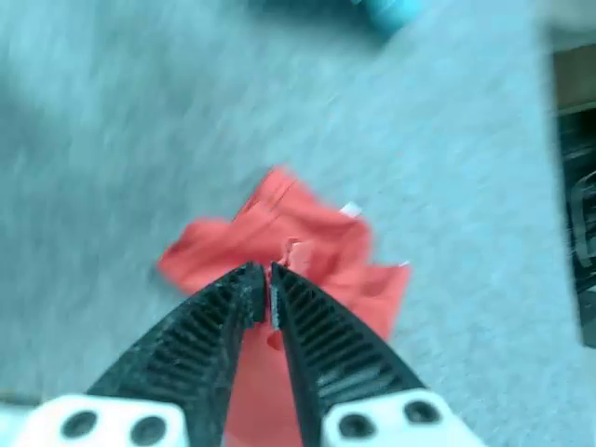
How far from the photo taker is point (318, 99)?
343 mm

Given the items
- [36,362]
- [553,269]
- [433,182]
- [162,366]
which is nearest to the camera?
[162,366]

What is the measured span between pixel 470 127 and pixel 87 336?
0.371 metres

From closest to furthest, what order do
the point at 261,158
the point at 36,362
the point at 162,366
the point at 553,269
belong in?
1. the point at 162,366
2. the point at 36,362
3. the point at 261,158
4. the point at 553,269

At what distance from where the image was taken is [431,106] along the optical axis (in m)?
0.389

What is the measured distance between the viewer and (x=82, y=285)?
0.277 m

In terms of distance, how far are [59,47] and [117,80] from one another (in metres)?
0.038

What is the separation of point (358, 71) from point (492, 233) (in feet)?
0.683

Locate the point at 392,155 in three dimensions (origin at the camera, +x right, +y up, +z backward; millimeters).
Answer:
(88, 55, -374)

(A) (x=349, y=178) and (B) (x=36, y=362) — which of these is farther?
(A) (x=349, y=178)

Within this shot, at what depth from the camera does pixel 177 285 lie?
0.299 meters

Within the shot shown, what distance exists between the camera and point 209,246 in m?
0.297

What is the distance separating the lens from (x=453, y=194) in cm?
40.1

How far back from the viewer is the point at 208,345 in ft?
0.316

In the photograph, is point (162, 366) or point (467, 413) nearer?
point (162, 366)

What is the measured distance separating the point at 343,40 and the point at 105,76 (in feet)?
0.615

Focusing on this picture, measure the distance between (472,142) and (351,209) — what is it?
15.0 centimetres

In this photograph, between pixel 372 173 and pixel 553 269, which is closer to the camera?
pixel 372 173

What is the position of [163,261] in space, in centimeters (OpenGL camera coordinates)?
(-9.0, -3.0, -29.3)

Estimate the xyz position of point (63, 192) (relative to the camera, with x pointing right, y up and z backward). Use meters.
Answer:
(-0.146, 0.016, -0.271)

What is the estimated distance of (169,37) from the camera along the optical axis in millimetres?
296

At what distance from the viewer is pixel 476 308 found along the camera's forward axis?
1.359 feet

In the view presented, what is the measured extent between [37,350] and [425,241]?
12.33 inches
